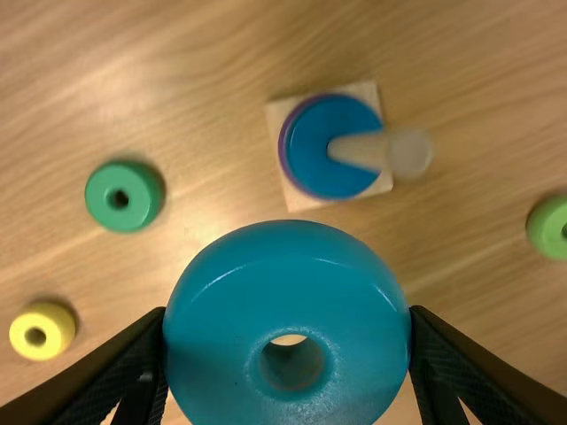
farther from viewpoint point column 42, row 197 vs point column 280, row 249: point column 42, row 197
point-to-point distance point column 84, row 158–point column 280, row 249: 10.3 in
depth at point column 502, row 66: 10.6 in
lens-to-point column 258, row 217 distance: 11.5 in
point column 293, row 196 distance to camera: 10.6 in
point column 193, row 244 range from camera: 11.6 in
measured depth of point column 84, row 158: 11.0 in
point column 293, row 196 to point column 193, row 244 dist: 3.8 in
